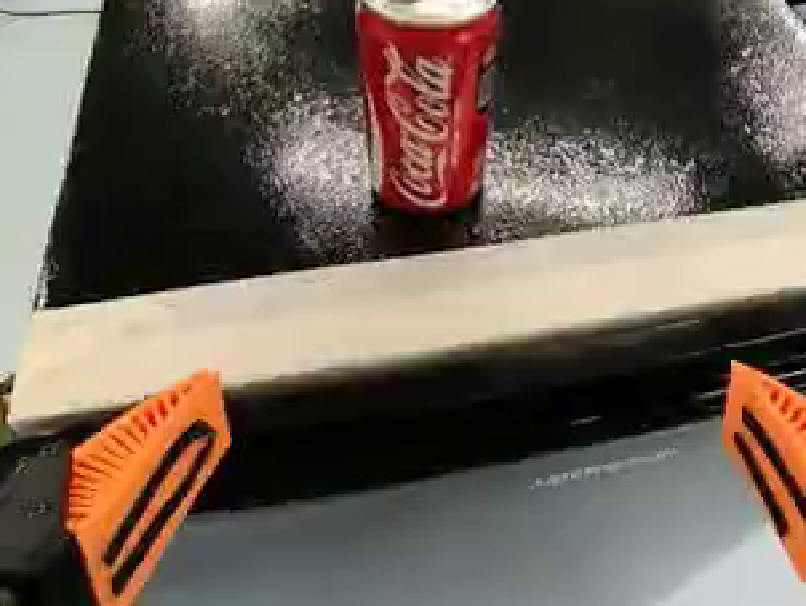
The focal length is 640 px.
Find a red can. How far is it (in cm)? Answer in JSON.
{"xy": [428, 20], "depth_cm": 23.5}
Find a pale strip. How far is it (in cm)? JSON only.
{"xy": [326, 324], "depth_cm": 26.7}
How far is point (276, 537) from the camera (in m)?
0.274
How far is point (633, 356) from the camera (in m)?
0.273
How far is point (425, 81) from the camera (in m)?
0.250
